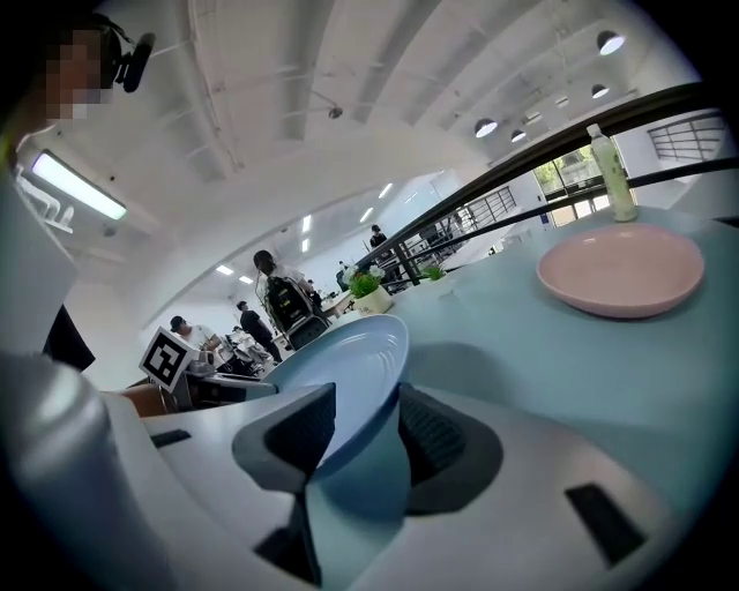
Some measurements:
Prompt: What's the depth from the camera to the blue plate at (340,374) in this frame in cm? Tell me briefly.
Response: 19.1 centimetres.

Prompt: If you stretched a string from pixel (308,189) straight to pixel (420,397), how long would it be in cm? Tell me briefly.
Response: 318.6 centimetres

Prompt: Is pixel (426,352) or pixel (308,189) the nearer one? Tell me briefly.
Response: Pixel (426,352), by the look of it.

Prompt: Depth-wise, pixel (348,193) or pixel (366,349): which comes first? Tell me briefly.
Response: Pixel (366,349) is nearer.

